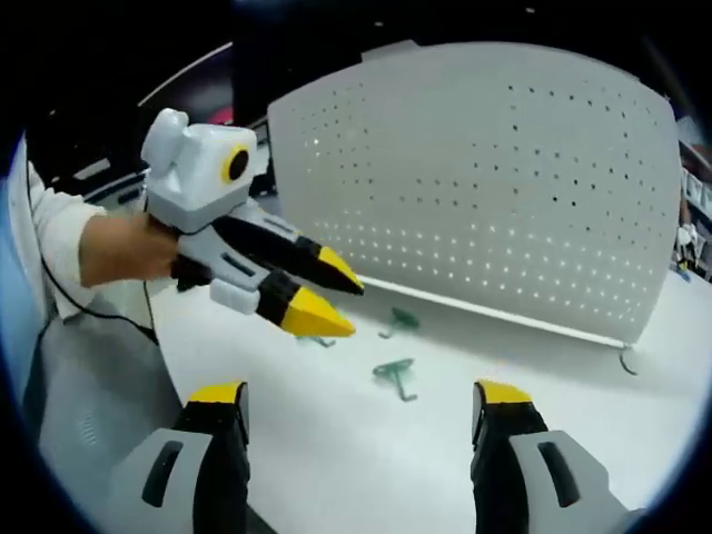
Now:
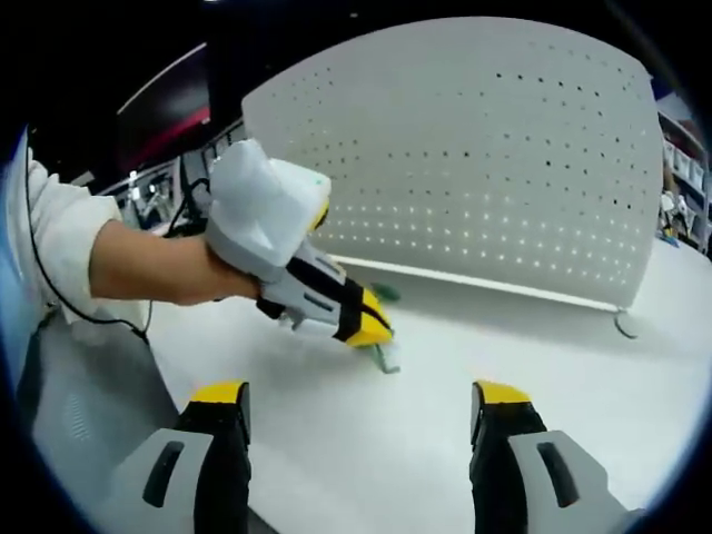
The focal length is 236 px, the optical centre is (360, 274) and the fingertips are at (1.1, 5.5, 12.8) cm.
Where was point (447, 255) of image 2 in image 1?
[468, 285]
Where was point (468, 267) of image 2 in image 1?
[487, 298]
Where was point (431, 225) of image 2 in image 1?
[453, 254]
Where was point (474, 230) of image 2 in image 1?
[495, 263]
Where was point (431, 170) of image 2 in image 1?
[450, 198]
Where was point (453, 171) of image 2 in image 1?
[471, 201]
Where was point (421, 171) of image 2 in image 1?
[441, 198]
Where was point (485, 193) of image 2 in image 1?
[502, 224]
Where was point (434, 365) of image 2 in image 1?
[449, 394]
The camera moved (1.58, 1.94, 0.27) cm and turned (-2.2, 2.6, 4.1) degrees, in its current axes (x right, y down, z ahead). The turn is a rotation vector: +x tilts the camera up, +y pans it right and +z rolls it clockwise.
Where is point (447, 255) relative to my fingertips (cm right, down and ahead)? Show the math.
Same point in image 1: (468, 285)
Lens distortion: too large to triangulate
Depth ≈ 31.6 cm
Right of the camera ≈ 12.3 cm
Down from the camera ≈ -2.7 cm
From the fingertips = (right, down, depth) - fingertips = (12.3, -2.7, 31.6) - (1.1, 5.5, 12.8) = (11.2, -8.2, 18.8) cm
Between the fingers? no
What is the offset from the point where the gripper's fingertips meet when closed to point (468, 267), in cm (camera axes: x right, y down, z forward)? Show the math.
Same point in image 1: (487, 298)
Lens distortion: too large to triangulate
Depth ≈ 30.7 cm
Right of the camera ≈ 15.3 cm
Down from the camera ≈ -1.0 cm
From the fingertips = (right, down, depth) - fingertips = (15.3, -1.0, 30.7) - (1.1, 5.5, 12.8) = (14.2, -6.5, 17.9) cm
Between the fingers? no
